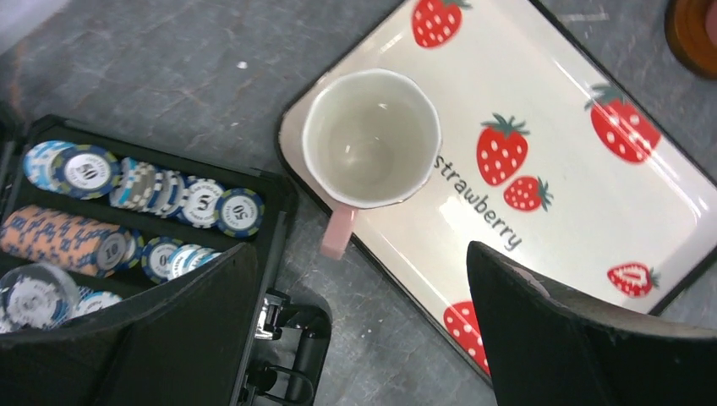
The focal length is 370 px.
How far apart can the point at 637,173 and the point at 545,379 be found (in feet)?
1.077

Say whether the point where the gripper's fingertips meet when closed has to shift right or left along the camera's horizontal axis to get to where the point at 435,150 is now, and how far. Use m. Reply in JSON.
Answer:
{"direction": "right", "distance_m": 0.044}

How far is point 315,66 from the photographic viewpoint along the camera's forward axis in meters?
0.335

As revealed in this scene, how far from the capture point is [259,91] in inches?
13.13

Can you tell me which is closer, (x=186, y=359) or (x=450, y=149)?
(x=186, y=359)

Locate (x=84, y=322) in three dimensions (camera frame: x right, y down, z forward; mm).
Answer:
(-57, 24, 74)

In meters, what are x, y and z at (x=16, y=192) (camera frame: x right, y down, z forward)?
(-0.265, -0.009, 0.276)

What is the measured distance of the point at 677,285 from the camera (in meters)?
0.319

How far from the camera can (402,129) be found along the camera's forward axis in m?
0.259

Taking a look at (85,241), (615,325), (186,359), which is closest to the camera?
(615,325)

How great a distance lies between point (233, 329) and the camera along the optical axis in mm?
122

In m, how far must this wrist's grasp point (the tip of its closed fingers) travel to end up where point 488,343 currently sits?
0.059

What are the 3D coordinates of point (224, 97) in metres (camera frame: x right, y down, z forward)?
(-0.128, -0.097, 0.333)

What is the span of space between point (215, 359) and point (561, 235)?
313mm

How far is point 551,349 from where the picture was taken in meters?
0.081

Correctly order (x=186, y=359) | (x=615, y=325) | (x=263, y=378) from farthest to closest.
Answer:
(x=263, y=378) > (x=186, y=359) > (x=615, y=325)

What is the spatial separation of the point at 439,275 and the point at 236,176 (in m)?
0.191

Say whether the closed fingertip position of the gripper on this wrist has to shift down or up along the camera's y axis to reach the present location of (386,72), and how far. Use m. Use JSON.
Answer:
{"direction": "up", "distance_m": 0.096}

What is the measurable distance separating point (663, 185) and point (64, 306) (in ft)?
1.679

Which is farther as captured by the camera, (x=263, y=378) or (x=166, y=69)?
(x=166, y=69)

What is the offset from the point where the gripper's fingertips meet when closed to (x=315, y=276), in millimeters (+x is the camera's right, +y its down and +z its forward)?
(-41, 46, 178)

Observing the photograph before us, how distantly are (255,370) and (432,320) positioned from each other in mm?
152

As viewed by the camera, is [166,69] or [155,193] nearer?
[155,193]

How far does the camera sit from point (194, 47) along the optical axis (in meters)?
0.334

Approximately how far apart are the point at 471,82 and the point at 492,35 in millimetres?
49

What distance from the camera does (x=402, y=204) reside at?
0.327 metres

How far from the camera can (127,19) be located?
1.099 feet
